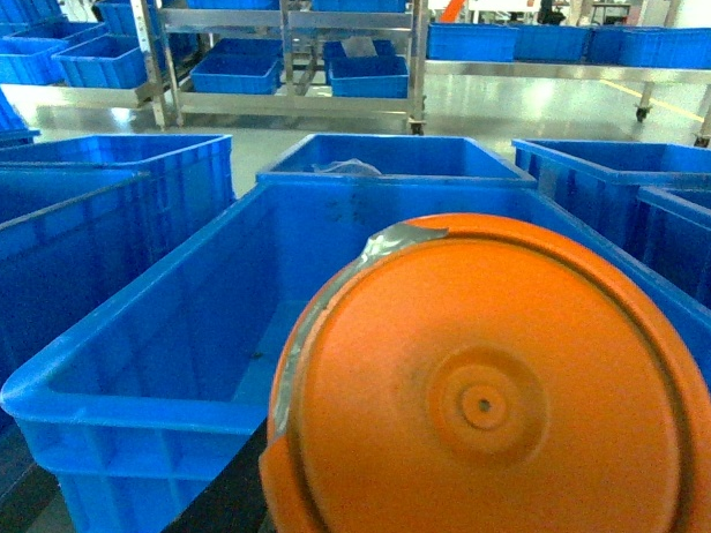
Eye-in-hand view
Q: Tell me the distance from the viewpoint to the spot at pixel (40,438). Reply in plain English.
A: The camera sees the spot at pixel (40,438) at a depth of 17.7 centimeters.
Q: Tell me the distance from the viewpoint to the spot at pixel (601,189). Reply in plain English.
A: The camera sees the spot at pixel (601,189) at a depth of 60.9 centimeters.
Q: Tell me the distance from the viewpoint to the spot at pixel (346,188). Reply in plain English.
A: The camera sees the spot at pixel (346,188) at a depth of 54.9 centimeters.
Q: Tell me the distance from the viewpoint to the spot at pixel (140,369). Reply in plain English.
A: The camera sees the spot at pixel (140,369) at a depth of 25.2 centimeters.
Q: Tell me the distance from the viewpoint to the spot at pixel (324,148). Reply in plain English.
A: The camera sees the spot at pixel (324,148) at a depth of 98.8 centimeters.
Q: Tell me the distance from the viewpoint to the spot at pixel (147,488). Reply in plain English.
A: The camera sees the spot at pixel (147,488) at a depth of 18.8 centimeters.
